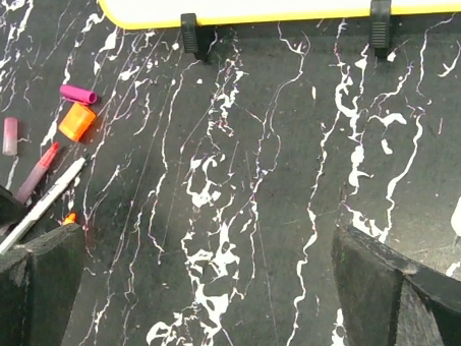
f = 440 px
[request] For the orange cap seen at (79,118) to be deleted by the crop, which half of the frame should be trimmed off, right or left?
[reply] Left.
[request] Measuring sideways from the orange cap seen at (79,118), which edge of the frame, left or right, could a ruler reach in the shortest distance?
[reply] Left.
